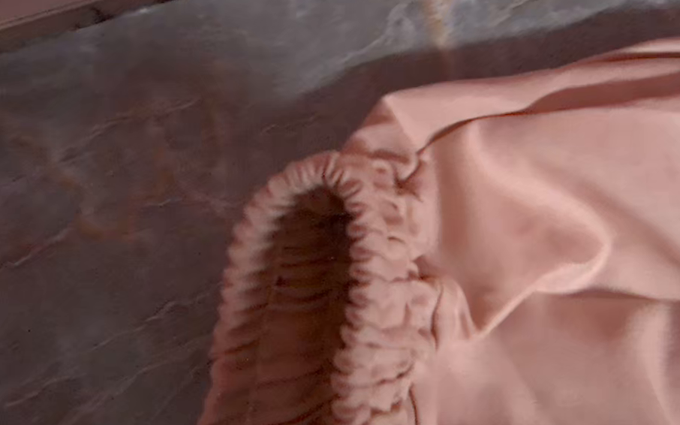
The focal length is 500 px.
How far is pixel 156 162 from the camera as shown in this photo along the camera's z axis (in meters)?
0.133

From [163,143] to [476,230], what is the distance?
0.274ft

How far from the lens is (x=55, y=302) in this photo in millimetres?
127

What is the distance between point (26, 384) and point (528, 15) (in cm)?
16.2

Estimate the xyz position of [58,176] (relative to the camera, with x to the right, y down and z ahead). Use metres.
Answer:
(-0.070, -0.009, 0.130)

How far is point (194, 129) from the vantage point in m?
0.135

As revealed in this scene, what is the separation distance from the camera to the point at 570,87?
0.139m

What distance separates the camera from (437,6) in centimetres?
14.5

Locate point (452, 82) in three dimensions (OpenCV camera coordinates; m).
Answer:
(0.032, -0.034, 0.139)

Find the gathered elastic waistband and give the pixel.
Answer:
[380, 333]

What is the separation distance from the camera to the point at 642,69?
143 millimetres

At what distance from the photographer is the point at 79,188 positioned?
130 mm

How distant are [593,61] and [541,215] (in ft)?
0.166

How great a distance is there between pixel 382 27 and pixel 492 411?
10.0 cm

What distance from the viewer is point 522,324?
12.7cm
